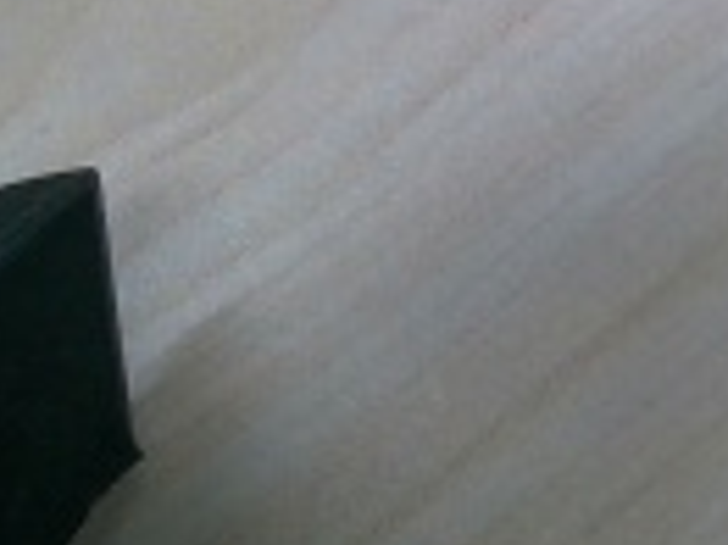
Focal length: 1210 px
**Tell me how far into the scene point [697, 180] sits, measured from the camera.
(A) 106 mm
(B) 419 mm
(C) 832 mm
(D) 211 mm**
(A) 106 mm

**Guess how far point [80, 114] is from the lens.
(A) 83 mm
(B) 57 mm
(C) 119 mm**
(C) 119 mm

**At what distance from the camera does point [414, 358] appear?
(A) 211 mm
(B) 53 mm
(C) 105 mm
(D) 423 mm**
(C) 105 mm

